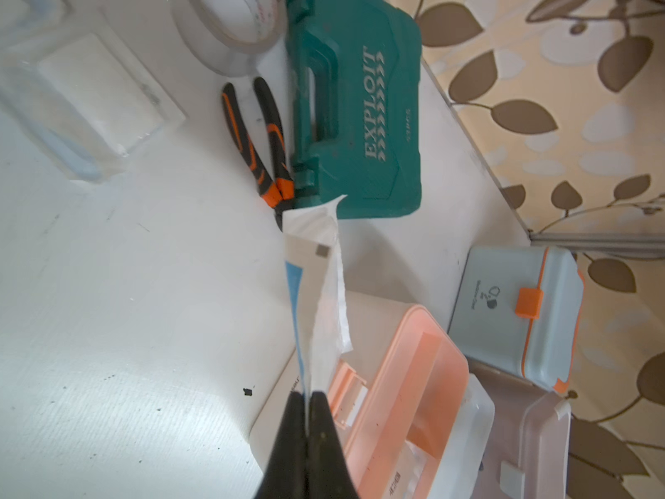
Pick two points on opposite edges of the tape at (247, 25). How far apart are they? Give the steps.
Actual size: about 8.9 cm
Edge pixels: (182, 38), (279, 38)
Size in the image = 279 - 182 = 97 px
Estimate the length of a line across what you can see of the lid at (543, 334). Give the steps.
Actual size: about 20.8 cm
Edge pixels: (536, 383), (557, 247)
Size in the image = sqrt((557 - 536)^2 + (383 - 247)^2) = 138 px
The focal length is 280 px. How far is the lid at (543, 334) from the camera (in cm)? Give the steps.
Depth = focal length * actual size / size in the image = 280 * 20.8 / 138 = 42.2 cm
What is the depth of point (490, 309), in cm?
50.3
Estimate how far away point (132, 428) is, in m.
0.254
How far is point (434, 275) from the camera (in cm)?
51.2
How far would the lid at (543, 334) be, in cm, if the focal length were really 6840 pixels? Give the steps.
Depth = focal length * actual size / size in the image = 6840 * 20.8 / 138 = 1031.0 cm
